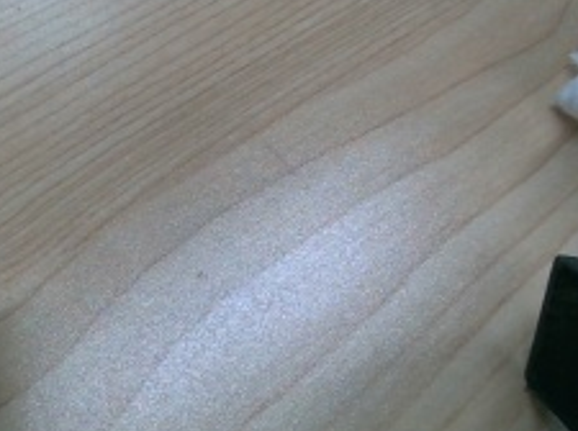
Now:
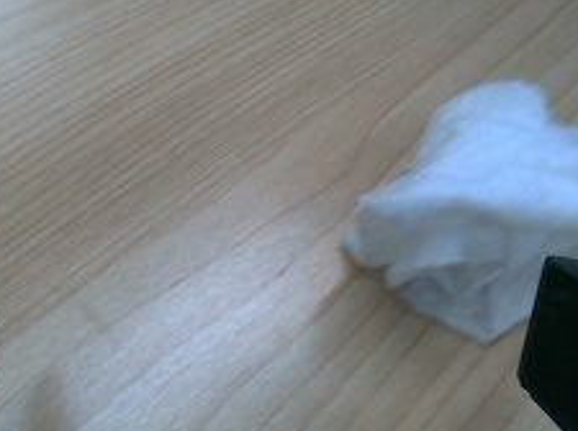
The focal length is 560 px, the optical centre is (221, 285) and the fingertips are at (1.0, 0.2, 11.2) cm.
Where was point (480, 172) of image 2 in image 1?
out of view
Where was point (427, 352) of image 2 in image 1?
out of view
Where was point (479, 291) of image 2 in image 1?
out of view
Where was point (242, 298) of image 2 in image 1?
[444, 150]
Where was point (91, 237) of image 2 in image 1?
[274, 79]
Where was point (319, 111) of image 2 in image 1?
out of view
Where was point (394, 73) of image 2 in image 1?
out of view
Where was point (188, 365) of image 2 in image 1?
[387, 213]
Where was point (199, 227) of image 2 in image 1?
[390, 77]
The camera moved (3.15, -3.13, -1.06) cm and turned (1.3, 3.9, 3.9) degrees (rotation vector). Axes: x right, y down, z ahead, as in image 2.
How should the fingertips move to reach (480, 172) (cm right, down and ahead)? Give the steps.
Same point in image 1: out of view, so can't triangulate
Estimated depth ≈ 9.9 cm
Right of the camera = (x - centre x) × depth / focal length = (480 - 221) × 9.9 / 560 = 4.6 cm
Down from the camera = (y - centre y) × depth / focal length = (172 - 285) × 9.9 / 560 = -2.0 cm
From the fingertips = (right, down, depth) - fingertips = (4.6, -2.0, 9.9) - (1.0, 0.2, 11.2) = (3.6, -2.2, -1.3) cm
Is that point where the fingertips would close? no
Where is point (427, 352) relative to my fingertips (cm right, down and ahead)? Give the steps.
Same point in image 1: out of view, so can't triangulate
Estimated depth ≈ 12.6 cm
Right of the camera = (x - centre x) × depth / focal length = (427 - 221) × 12.6 / 560 = 4.6 cm
Down from the camera = (y - centre y) × depth / focal length = (352 - 285) × 12.6 / 560 = 1.5 cm
From the fingertips = (right, down, depth) - fingertips = (4.6, 1.5, 12.6) - (1.0, 0.2, 11.2) = (3.6, 1.3, 1.4) cm
Is that point where the fingertips would close? maybe
